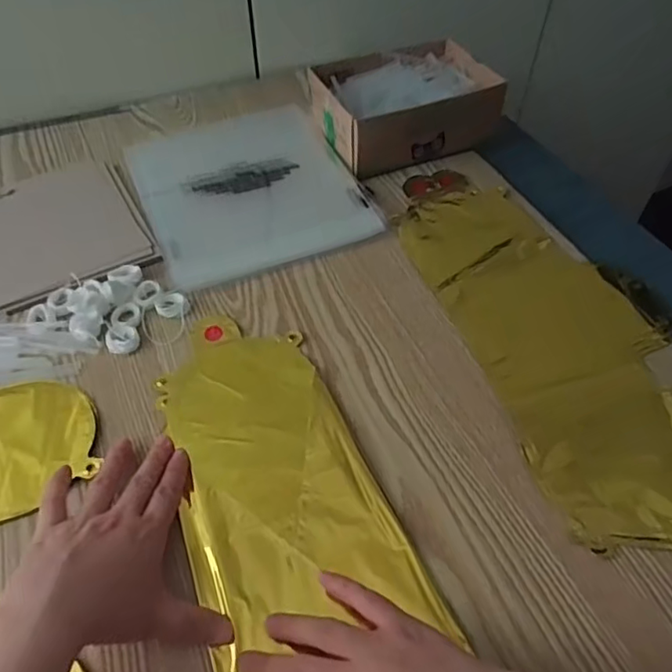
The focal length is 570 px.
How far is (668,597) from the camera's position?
360mm

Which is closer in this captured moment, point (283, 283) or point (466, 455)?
point (466, 455)

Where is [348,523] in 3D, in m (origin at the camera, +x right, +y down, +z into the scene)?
(0.008, 0.126, 0.385)

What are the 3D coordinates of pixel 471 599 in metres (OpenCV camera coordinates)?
(0.085, 0.165, 0.359)

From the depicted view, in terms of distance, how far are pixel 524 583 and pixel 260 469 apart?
0.622ft

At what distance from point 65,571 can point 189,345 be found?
22.4cm

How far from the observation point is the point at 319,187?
59.9 cm

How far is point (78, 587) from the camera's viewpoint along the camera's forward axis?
28.7 cm

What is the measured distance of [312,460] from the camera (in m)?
0.41

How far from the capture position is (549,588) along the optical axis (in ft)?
1.19

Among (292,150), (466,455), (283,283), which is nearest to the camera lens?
(466,455)

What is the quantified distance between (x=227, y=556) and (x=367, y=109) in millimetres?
496

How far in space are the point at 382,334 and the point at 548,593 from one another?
0.23 metres

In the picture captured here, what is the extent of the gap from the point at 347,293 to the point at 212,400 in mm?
158

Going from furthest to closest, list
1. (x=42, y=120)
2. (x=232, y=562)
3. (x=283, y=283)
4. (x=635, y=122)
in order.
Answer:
(x=635, y=122) > (x=42, y=120) > (x=283, y=283) > (x=232, y=562)

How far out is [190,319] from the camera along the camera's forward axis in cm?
50.0

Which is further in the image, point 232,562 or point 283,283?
point 283,283

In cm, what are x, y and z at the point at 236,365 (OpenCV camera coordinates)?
(-8.1, 2.4, 46.5)

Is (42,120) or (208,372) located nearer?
(208,372)

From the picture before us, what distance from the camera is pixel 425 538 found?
0.38 metres

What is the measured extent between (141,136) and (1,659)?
0.56 metres

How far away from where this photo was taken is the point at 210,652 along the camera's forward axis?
336 mm

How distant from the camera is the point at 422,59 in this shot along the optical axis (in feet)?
2.18
